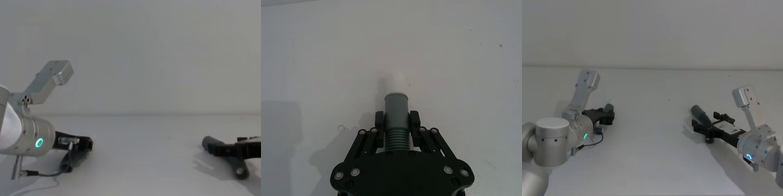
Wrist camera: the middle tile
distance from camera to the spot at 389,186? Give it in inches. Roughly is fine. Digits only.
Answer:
3
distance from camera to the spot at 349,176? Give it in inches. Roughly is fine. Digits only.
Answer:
4
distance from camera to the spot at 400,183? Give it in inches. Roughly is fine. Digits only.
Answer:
3
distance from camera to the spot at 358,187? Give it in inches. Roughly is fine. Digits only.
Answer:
3
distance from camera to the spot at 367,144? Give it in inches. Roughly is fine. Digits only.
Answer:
5
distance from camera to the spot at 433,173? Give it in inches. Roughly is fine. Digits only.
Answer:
4
